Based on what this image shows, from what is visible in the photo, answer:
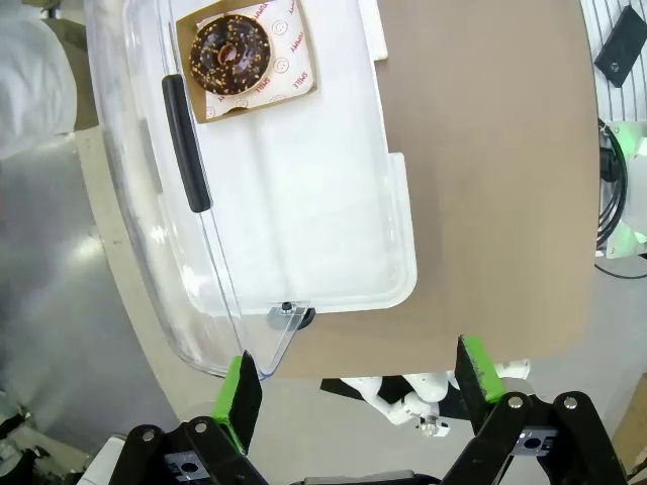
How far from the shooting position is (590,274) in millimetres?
394

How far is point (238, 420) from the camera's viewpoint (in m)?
0.115

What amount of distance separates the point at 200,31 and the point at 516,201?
404mm

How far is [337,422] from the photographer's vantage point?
1696mm

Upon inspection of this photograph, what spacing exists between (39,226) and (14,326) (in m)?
1.168

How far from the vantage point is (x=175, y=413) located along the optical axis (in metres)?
1.980

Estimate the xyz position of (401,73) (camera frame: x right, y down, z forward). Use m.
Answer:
(0.084, -0.186, 0.354)

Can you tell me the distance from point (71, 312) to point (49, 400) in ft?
4.649

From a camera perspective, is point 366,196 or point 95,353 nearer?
point 366,196

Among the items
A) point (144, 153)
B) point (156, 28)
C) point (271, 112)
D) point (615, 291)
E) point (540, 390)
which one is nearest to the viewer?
point (156, 28)

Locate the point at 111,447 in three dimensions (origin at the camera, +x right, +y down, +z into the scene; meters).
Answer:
(-1.610, 1.520, 2.173)

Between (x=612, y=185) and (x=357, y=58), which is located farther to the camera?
(x=612, y=185)

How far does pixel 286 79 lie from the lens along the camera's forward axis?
0.363m

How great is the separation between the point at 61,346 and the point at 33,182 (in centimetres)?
114.4

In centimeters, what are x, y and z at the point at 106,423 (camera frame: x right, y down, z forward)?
(-166.5, 135.6, 224.8)

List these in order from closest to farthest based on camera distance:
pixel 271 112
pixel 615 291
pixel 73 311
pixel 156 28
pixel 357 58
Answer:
pixel 156 28
pixel 357 58
pixel 271 112
pixel 615 291
pixel 73 311

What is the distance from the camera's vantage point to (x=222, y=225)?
17.55 inches

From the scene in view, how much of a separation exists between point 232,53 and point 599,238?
1.917ft

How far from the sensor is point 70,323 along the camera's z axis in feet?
6.144

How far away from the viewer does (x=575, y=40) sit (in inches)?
11.72

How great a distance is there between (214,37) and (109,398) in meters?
2.557

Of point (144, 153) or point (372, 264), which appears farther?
point (372, 264)

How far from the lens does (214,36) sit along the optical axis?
33.6 centimetres
